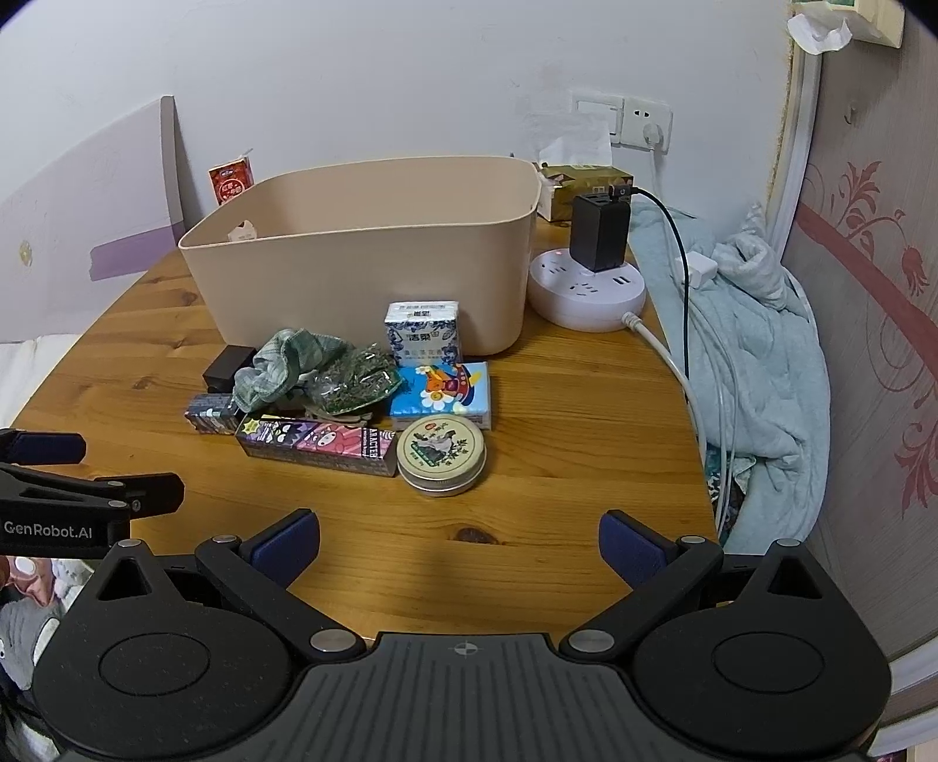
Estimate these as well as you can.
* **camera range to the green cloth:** 27.8 centimeters
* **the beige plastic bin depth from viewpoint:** 28.8 centimeters
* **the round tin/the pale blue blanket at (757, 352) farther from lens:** the pale blue blanket
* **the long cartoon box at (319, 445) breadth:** 3.0 centimeters
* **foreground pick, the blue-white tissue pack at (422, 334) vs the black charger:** the blue-white tissue pack
